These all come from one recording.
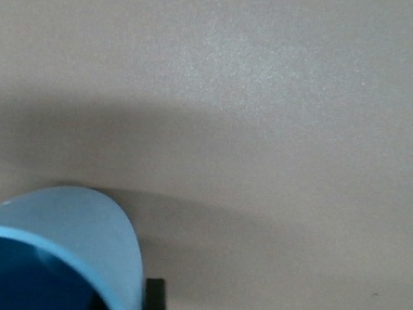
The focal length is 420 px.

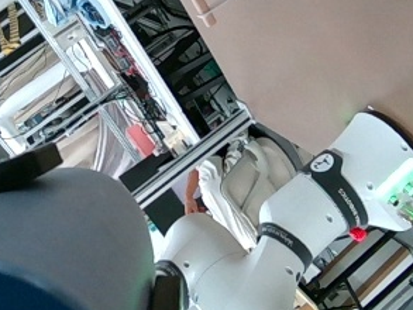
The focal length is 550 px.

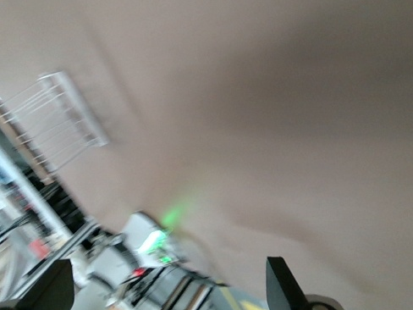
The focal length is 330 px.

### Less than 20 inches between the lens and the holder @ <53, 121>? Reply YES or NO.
NO

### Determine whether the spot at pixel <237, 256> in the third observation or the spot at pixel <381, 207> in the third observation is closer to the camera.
spot at pixel <381, 207> in the third observation

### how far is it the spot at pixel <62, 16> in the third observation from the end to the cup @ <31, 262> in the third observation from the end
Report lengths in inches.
4.5

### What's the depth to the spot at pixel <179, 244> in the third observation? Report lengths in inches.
43.0

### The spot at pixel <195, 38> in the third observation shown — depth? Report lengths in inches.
18.5

